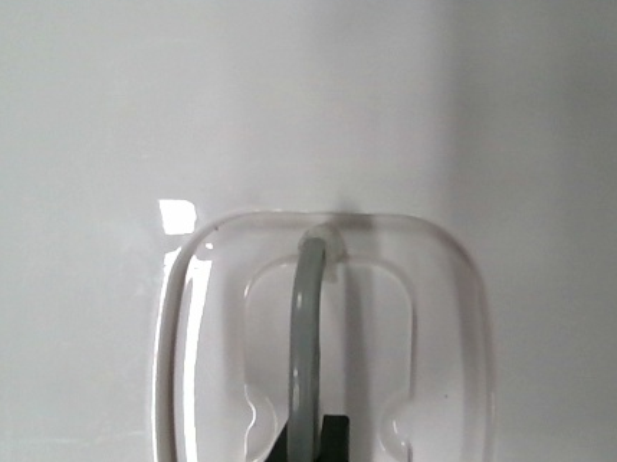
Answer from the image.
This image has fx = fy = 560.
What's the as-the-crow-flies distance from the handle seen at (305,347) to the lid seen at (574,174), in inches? about 5.3 inches
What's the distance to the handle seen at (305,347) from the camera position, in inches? about 6.2 inches
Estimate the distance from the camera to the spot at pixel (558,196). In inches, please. about 8.6 inches
